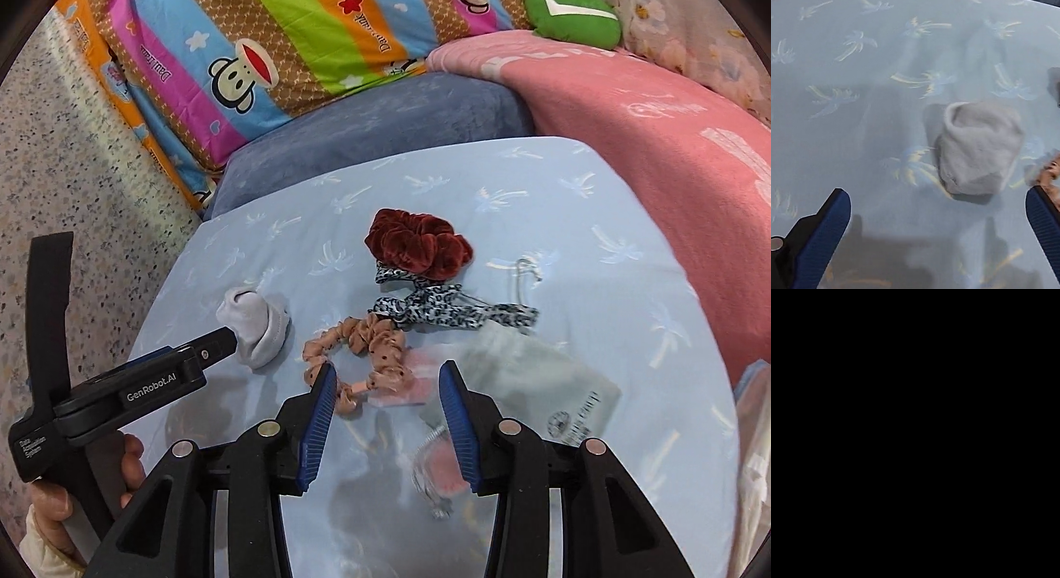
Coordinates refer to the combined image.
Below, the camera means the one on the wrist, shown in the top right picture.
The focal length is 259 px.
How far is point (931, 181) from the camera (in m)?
0.18
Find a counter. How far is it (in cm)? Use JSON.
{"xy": [806, 106], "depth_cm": 21.0}
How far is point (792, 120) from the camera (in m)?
0.20
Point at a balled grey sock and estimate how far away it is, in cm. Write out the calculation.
Location: (977, 148)
Edge pixels: (939, 148), (1020, 148)
Apparent size = 1020 - 939 = 81 px
Actual size ≈ 5.0 cm
Depth = focal length * actual size / apparent size = 259 * 5.0 / 81 = 16.0 cm
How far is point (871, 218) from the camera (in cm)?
16.3
